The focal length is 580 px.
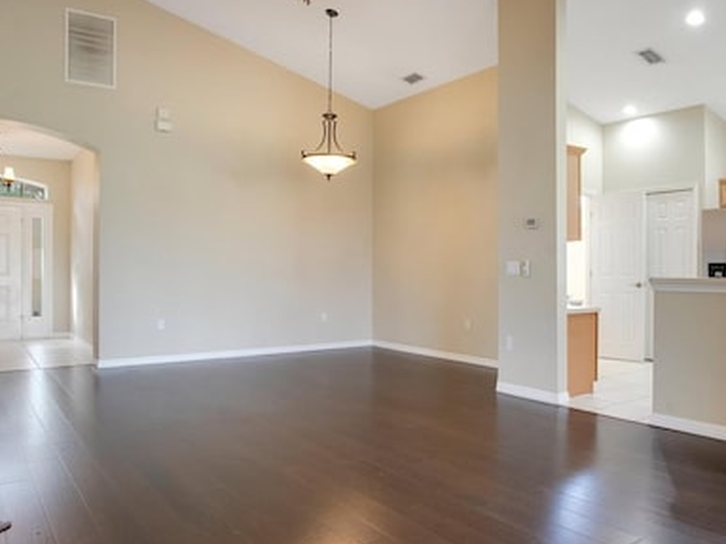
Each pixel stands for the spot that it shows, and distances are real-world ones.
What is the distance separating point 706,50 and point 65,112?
265 inches

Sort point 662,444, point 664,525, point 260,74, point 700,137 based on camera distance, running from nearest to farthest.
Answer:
1. point 664,525
2. point 662,444
3. point 700,137
4. point 260,74

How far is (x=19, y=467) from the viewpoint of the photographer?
12.0ft

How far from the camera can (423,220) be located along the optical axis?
771 cm

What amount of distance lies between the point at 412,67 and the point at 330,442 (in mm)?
4849

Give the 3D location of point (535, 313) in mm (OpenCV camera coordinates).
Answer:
(1532, 369, 4927)

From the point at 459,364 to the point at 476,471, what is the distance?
12.0ft

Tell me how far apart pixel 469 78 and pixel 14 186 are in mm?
7808

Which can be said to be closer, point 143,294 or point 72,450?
point 72,450

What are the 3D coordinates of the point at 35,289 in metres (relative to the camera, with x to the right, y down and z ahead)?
(-5.33, 0.27, 10.61)

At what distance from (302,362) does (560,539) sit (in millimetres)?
5030

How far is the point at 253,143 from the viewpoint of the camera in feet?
25.7

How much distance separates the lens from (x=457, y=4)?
548 centimetres

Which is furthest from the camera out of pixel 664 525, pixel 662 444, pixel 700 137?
pixel 700 137

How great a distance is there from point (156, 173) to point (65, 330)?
16.2 ft

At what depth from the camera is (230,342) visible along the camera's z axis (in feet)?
25.3

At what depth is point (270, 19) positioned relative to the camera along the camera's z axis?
6.74 meters

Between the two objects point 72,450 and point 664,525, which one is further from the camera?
point 72,450

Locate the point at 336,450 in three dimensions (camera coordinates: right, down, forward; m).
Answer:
(-0.14, 1.12, 3.72)

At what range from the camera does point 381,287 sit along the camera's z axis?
853 centimetres

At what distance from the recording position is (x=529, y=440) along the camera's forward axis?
3.76 meters

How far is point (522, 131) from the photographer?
501 centimetres

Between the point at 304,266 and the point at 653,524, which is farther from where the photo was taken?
the point at 304,266
